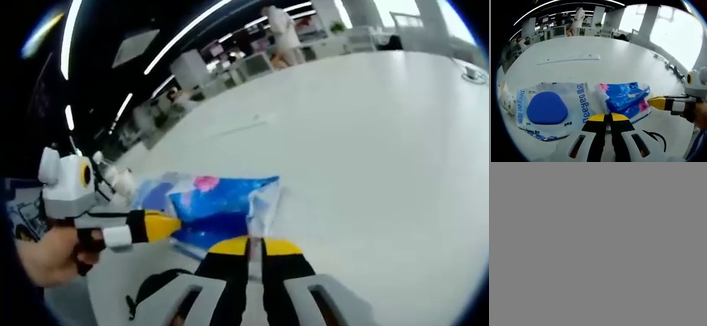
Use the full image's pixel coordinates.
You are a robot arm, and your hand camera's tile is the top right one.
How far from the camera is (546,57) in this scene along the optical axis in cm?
24.5

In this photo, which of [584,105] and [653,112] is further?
[653,112]

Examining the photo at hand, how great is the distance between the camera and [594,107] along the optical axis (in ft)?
0.46

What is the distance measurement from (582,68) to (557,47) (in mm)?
321

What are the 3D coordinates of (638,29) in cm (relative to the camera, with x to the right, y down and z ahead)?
(136.6, -222.9, 212.9)

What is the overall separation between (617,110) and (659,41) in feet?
8.43

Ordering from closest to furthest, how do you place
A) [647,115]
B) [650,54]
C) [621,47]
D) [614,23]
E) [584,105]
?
[584,105] < [647,115] < [621,47] < [650,54] < [614,23]

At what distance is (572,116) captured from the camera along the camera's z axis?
0.358 feet

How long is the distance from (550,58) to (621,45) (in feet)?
1.82

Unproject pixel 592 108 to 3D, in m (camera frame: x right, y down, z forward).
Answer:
(-0.026, 0.052, 0.136)

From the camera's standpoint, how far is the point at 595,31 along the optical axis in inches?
91.38

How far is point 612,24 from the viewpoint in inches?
142.97

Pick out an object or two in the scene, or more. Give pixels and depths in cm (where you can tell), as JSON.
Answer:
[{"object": "long thin white strip", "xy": [570, 59], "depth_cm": 25.3}, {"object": "large white tabletop", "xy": [626, 57], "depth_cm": 37.5}, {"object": "dark cord", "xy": [663, 138]}, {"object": "flat wet wipes pack", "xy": [551, 109], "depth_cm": 10.3}, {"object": "soft blue tissue packet", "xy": [626, 99], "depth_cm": 13.8}]

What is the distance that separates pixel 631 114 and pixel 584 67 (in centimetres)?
19.9

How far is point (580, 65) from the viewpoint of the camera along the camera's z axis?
0.24 meters

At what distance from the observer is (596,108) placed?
0.14 metres

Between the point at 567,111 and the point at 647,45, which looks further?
the point at 647,45

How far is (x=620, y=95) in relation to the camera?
0.489 feet
